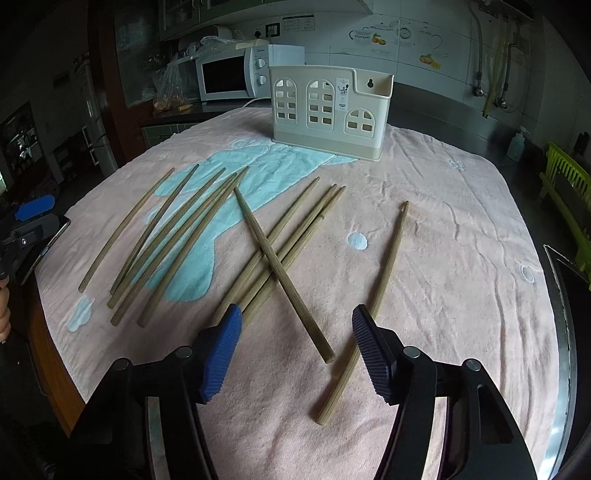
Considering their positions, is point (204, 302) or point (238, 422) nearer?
point (238, 422)

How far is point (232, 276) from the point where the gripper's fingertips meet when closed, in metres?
0.076

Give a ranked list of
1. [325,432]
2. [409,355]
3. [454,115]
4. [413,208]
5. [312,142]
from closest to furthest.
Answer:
[409,355] → [325,432] → [413,208] → [312,142] → [454,115]

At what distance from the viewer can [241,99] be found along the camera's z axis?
816 millimetres

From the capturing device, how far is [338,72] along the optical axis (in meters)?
0.238

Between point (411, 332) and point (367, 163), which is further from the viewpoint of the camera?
point (367, 163)

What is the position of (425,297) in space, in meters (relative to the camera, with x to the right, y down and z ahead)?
(0.107, 0.038, 0.160)

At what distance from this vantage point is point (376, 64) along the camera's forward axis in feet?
2.387

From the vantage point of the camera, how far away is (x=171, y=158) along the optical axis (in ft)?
1.177

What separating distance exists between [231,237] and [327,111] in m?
0.237

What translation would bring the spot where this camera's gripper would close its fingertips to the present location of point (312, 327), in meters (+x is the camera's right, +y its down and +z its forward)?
(0.010, 0.011, 0.006)

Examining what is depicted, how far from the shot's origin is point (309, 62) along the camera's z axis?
0.851 meters

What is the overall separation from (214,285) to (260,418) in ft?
0.359

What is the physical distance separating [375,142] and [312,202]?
15.8 centimetres

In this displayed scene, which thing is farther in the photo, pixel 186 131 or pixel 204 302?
pixel 186 131

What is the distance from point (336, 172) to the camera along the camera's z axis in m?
0.292

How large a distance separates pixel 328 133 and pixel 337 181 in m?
0.105

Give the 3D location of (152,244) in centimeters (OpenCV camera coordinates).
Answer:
(-15.0, -0.7, 20.7)

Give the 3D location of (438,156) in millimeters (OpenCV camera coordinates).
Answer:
(287, -189, 359)

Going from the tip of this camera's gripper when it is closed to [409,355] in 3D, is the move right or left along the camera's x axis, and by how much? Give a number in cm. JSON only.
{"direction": "right", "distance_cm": 4.1}

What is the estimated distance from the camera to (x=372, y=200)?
24.7 cm

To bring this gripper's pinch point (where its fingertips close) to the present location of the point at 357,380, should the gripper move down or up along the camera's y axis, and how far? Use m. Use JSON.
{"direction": "down", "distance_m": 0.046}

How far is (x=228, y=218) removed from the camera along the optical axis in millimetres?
232

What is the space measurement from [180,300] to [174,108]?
1240mm

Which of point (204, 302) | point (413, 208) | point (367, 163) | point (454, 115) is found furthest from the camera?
point (454, 115)

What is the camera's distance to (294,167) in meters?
0.304

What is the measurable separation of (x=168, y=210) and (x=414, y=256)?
0.281 meters
